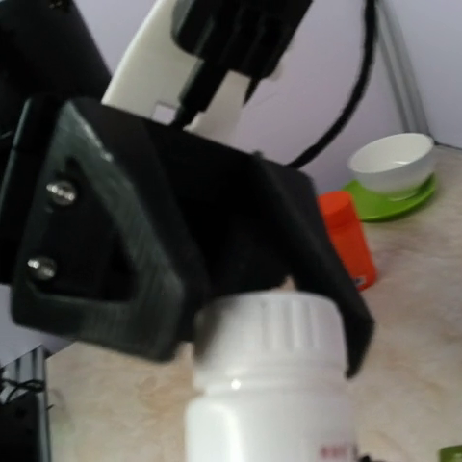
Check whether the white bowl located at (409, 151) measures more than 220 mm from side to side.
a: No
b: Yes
a
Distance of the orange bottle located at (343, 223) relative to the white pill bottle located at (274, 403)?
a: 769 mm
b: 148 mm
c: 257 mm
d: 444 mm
d
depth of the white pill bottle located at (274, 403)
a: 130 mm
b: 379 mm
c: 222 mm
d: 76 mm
d
